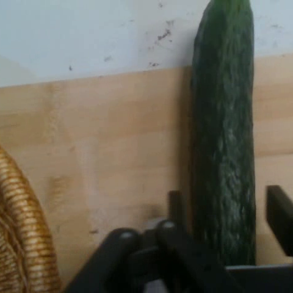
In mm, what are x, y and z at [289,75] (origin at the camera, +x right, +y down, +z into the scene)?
(97, -48, 249)

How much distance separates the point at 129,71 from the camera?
0.919ft

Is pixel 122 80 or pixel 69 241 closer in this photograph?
pixel 69 241

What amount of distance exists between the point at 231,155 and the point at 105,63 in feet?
0.439

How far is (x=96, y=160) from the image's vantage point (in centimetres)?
24.7

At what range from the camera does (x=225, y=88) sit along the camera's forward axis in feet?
0.693

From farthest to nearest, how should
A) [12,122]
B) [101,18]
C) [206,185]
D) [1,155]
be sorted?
[101,18] → [12,122] → [206,185] → [1,155]

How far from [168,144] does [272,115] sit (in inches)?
2.79

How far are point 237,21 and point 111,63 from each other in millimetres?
102

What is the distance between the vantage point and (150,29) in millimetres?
290

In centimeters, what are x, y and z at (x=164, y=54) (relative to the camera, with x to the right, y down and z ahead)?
(1.4, -7.0, 28.1)

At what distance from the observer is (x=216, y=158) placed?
20.1cm

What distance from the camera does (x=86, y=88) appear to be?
0.265 m

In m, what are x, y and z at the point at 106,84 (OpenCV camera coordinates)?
(-0.029, -0.044, 0.265)

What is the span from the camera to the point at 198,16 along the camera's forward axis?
0.288 meters

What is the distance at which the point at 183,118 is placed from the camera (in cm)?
24.8

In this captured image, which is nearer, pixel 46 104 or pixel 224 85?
pixel 224 85

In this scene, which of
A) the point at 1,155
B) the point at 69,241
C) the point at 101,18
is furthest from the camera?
the point at 101,18

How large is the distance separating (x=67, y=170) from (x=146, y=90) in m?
0.077

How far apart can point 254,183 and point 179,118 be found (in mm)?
69

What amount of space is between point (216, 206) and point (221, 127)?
4.4cm

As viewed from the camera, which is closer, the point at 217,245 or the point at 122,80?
the point at 217,245

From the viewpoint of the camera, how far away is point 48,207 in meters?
0.240
